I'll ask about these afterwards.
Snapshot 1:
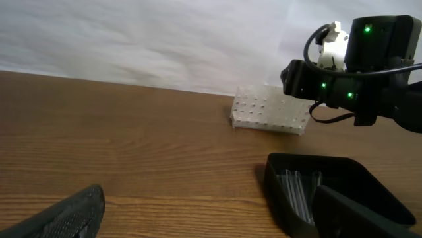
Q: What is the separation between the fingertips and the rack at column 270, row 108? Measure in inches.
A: 16.7
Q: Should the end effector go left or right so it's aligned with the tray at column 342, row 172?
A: right
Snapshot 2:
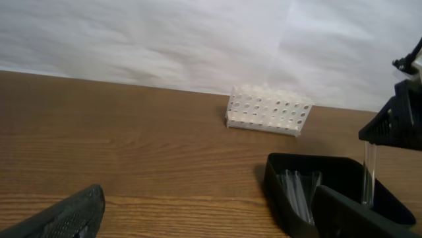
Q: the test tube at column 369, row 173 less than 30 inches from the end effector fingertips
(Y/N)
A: Y.
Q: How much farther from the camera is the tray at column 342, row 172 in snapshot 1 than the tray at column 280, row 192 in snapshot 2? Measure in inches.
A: 3.4
